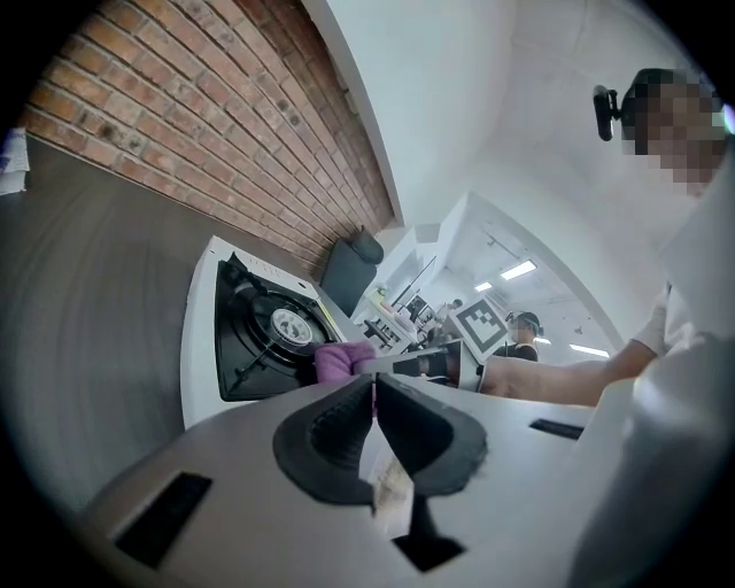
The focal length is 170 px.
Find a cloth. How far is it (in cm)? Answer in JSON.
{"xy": [342, 362], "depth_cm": 19.2}
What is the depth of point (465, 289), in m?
4.64
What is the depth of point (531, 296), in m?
3.38
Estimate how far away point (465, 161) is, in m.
1.32
